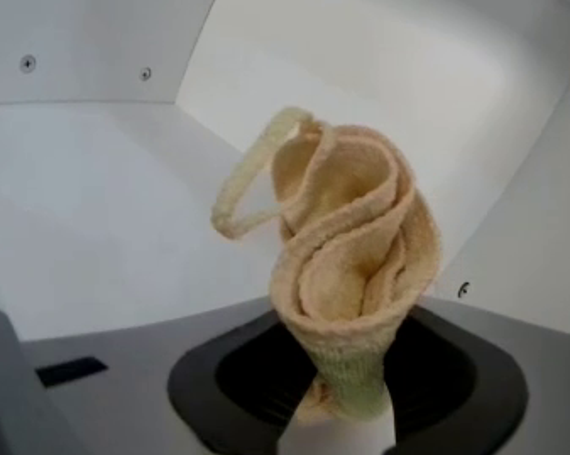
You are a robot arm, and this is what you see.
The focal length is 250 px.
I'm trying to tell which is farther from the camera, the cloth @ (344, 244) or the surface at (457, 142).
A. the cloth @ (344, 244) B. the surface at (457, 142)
B
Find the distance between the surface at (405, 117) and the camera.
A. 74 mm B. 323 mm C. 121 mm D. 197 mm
D
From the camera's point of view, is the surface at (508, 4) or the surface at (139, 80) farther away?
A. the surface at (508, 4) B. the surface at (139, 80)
B
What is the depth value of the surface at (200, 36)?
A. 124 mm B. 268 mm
B
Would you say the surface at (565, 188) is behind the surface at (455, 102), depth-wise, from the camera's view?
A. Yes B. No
B
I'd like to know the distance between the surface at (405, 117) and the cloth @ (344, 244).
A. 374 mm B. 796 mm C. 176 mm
C
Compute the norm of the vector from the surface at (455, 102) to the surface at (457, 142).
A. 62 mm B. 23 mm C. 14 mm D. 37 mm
D
